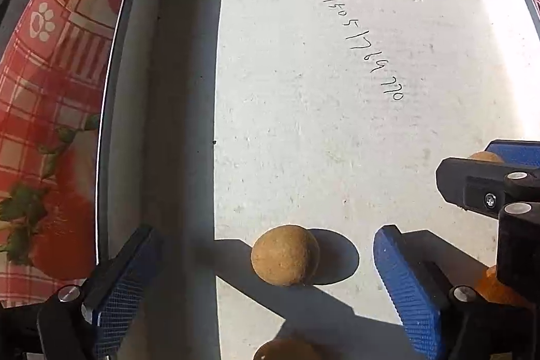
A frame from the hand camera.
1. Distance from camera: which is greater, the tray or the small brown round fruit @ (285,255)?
The tray.
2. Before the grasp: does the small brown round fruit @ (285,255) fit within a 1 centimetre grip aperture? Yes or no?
No.
